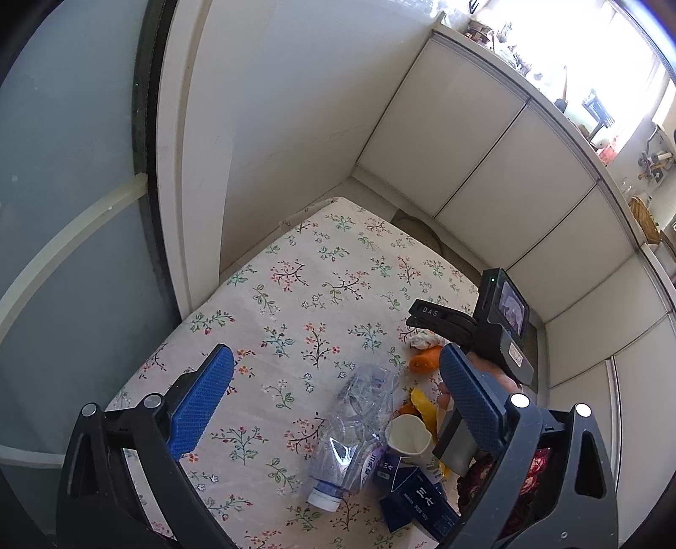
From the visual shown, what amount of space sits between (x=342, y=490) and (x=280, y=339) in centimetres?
19.0

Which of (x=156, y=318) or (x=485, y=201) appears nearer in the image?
(x=156, y=318)

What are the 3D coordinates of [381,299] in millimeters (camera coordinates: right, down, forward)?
(67, 36, 399)

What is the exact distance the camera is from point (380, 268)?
0.436 meters

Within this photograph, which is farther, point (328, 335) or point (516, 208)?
point (516, 208)

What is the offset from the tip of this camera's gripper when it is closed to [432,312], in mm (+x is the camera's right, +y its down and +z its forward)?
(101, 4, 135)

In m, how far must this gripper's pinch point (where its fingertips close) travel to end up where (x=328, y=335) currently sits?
0.209

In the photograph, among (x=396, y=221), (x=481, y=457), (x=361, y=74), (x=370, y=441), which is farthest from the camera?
(x=396, y=221)

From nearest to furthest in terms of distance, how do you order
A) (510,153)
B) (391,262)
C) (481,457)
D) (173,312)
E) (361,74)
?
(481,457)
(173,312)
(391,262)
(361,74)
(510,153)

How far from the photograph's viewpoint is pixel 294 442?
24.0cm

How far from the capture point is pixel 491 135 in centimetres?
69.9

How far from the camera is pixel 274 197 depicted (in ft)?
1.957

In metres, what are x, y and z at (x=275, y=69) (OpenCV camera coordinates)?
(-0.090, -0.297, 0.278)

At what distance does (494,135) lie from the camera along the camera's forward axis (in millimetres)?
693

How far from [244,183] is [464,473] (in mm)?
524

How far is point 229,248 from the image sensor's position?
0.555 meters

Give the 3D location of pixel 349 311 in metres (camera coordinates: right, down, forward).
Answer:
(0.016, 0.049, 0.367)

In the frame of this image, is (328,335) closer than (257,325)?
No

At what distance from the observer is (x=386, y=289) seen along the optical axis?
41.5 centimetres

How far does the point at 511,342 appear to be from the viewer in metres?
0.186

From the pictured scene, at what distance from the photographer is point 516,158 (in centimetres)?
69.7

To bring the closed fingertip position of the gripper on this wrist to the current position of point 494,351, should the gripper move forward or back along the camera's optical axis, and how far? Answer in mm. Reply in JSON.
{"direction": "forward", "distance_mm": 51}

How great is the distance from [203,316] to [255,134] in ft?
0.971

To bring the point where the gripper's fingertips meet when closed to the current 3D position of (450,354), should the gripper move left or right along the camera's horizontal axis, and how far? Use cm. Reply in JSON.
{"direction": "right", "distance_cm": 4.7}

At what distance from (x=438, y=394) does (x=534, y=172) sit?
856 millimetres

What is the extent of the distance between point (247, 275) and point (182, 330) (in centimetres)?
11.5

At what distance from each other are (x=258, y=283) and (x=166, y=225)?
6.97 inches
